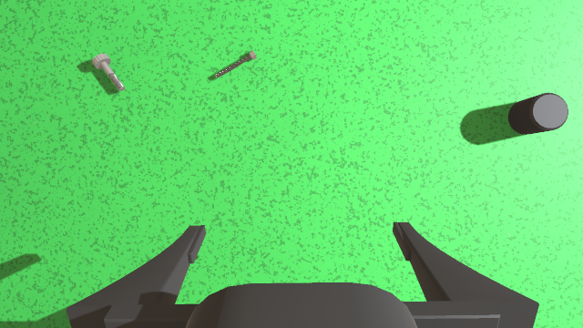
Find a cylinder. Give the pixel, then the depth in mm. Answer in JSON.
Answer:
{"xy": [538, 114], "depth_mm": 189}

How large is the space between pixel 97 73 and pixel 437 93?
0.203 metres

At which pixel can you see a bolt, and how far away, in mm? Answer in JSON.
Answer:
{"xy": [237, 64], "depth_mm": 215}

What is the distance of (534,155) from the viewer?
21.0cm

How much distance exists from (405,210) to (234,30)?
0.147 metres

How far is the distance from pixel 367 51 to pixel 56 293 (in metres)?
0.235

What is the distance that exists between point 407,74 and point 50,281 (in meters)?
0.246

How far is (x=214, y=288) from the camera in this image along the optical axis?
0.216m

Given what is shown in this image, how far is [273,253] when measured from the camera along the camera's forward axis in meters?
0.215

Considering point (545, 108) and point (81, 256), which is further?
point (81, 256)

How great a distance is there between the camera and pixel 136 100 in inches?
8.68

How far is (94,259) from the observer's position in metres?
0.220

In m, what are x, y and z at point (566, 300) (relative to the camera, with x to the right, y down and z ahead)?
(0.156, 0.077, 0.208)

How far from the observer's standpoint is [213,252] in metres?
0.217

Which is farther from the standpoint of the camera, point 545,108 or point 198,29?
point 198,29

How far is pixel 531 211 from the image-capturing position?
0.689ft

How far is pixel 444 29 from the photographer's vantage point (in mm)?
214

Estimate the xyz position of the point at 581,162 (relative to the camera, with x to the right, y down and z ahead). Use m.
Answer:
(0.166, -0.001, 0.209)
